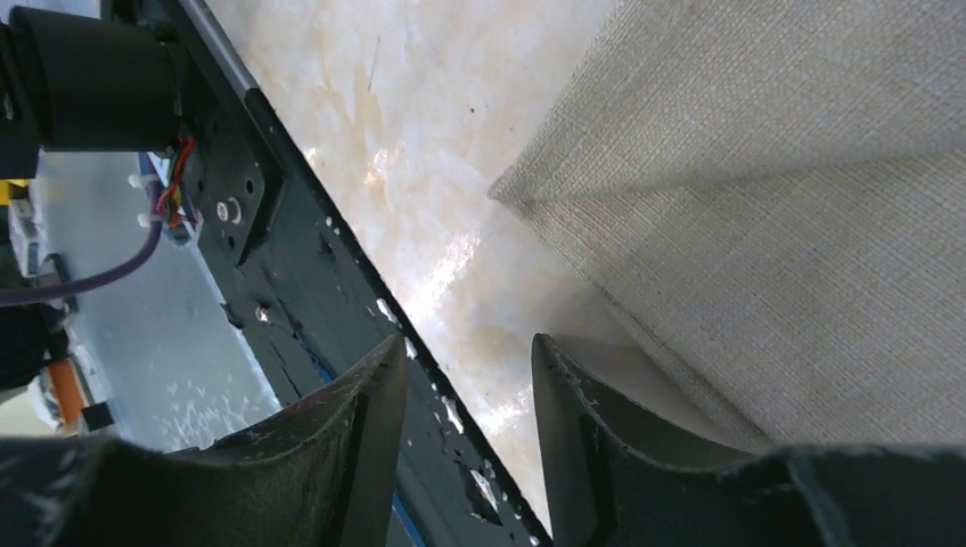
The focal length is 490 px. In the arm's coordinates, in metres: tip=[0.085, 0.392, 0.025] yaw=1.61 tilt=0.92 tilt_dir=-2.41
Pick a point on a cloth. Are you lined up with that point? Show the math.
Cloth: at (736, 177)
Going straight down, the gripper lands at: (502, 332)
Error right in the picture ≈ 0.066 m
Error up in the picture ≈ 0.050 m
Picture right, in the arm's axes = (cos(yaw), sin(yaw)) = (cos(1.61), sin(1.61)) = (-0.039, 0.999)
Picture up, in the arm's axes = (-sin(yaw), cos(yaw)) = (-0.999, -0.039)
Move = error right × picture right + error up × picture up = 0.066 × (-0.039, 0.999) + 0.050 × (-0.999, -0.039) = (-0.053, 0.064) m
New position = tip + move = (0.085, 0.392) + (-0.053, 0.064) = (0.032, 0.456) m
Length of the move = √((-0.053)² + 0.064²) = 0.083 m
Lined up (within 0.02 m)? 0.083 ≥ 0.02, so no
